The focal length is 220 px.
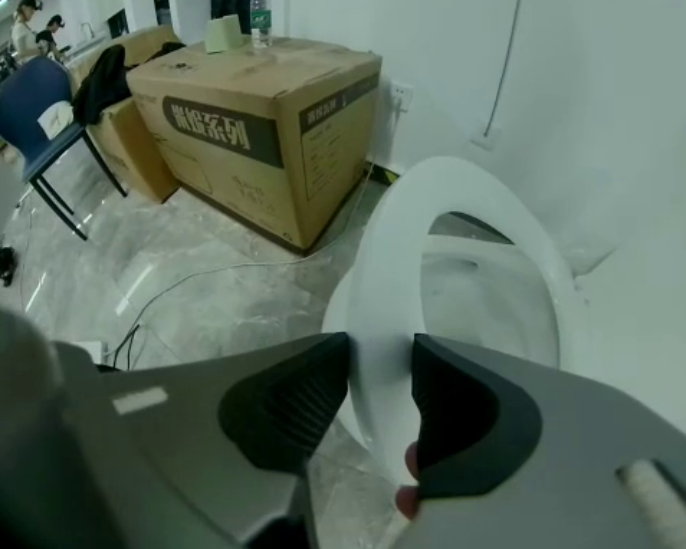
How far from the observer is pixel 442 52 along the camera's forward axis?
385mm

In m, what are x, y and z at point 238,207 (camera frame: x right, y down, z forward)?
(-0.365, -0.216, 0.704)

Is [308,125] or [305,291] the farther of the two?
[305,291]

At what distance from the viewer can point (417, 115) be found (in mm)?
602

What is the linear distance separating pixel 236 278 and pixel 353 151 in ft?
1.88

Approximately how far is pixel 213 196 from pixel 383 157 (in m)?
0.69

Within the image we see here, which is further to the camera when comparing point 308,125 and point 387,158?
point 387,158

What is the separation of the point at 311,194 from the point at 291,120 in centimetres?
22.8

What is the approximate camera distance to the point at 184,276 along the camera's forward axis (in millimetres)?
720

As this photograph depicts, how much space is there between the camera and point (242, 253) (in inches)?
30.01

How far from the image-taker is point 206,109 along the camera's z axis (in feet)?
1.12

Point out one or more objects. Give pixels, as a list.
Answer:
- bottle (259, 13)

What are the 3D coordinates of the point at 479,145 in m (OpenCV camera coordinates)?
(0.464, -0.437, 0.567)

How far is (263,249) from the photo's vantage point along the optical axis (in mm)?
772

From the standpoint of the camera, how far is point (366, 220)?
0.84 meters

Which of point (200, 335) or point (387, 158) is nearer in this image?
point (200, 335)

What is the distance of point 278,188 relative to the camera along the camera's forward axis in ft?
1.55

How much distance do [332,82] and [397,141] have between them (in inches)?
18.93
